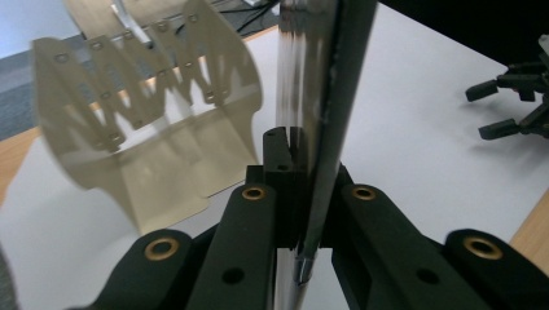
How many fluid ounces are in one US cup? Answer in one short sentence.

One US cup holds 8 US fluid ounces.

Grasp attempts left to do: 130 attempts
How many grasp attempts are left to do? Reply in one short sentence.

There are 130 grasp attempts left to do.

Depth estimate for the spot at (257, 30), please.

173.6 centimetres

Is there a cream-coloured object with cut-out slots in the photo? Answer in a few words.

Yes, there is.

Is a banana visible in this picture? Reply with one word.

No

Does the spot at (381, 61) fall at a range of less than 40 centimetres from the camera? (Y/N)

N

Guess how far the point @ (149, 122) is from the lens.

38.2 centimetres

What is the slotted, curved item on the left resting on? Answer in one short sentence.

It is resting on a white surface.

